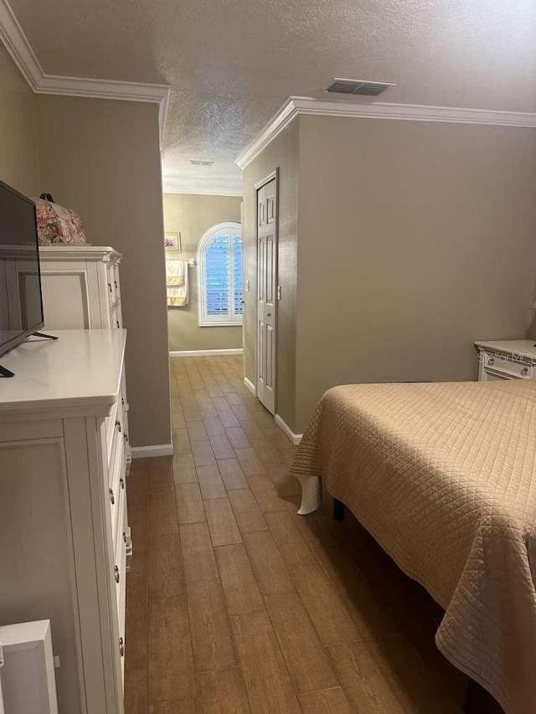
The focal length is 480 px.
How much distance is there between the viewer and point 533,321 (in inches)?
155

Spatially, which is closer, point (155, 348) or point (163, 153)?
point (155, 348)

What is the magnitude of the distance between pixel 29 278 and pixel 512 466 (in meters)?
1.71

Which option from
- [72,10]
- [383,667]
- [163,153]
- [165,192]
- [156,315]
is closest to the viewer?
[383,667]

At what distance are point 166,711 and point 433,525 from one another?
3.39ft

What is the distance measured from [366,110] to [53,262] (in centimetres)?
252

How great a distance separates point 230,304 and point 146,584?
5699mm

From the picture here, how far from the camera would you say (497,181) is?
3.71 m

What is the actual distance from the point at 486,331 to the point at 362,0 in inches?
104

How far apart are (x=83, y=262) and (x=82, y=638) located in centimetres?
140

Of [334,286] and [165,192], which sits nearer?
[334,286]

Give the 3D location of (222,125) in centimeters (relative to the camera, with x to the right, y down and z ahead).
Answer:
(-36, -185, 383)

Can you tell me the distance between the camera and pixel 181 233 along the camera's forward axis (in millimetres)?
7141

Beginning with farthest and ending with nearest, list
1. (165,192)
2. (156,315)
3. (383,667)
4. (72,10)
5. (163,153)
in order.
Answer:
(165,192) > (163,153) > (156,315) > (72,10) > (383,667)

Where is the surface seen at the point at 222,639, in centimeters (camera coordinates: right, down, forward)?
(-17, 107, 182)

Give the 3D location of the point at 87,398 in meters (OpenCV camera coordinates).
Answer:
(-0.38, 0.09, 1.02)

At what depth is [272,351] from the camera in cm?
432

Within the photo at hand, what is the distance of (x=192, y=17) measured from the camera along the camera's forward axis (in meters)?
2.20

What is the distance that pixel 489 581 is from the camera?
4.27ft

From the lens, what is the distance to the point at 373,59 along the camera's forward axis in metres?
2.64

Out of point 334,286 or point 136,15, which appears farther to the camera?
point 334,286

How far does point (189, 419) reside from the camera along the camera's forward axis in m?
4.41

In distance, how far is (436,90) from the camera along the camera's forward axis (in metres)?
3.12
